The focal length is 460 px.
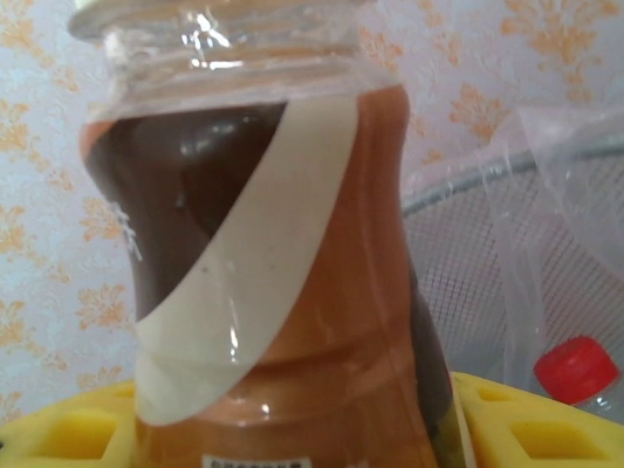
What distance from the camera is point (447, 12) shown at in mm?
258

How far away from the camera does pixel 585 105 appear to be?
0.243 meters

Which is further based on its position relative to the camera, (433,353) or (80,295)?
(80,295)

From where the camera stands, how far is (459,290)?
0.678 feet

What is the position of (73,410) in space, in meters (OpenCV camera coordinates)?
(-0.038, 0.028, 0.073)

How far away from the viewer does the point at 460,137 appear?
0.342 m

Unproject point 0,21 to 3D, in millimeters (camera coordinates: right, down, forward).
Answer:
(-270, -185, 392)

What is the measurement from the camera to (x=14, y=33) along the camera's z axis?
1.309 ft

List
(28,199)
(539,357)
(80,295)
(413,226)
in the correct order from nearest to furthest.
(413,226) < (539,357) < (28,199) < (80,295)

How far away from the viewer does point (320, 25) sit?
0.198 feet

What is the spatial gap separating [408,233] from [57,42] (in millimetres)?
395

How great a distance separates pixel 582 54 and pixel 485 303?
0.133 m

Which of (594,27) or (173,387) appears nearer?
(173,387)

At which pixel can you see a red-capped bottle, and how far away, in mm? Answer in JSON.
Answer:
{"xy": [576, 370], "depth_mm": 201}

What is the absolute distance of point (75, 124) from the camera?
0.439 meters

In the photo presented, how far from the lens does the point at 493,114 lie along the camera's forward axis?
0.298 m

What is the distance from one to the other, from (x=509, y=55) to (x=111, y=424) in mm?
264

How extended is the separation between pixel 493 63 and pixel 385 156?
0.800ft
